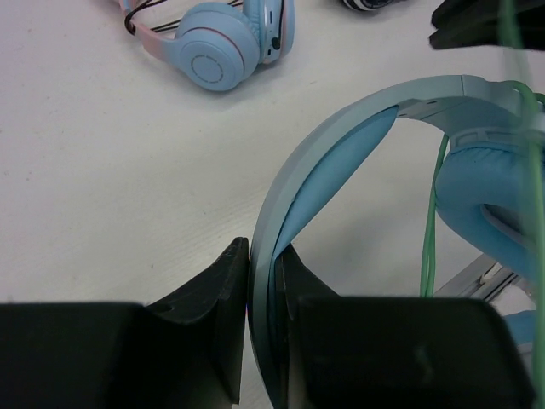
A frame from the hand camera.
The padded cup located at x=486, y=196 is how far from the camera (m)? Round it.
0.15m.
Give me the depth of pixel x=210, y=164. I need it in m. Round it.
0.34m.
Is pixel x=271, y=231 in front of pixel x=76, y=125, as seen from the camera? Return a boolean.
True
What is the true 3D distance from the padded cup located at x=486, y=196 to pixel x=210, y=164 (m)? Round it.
0.25m.
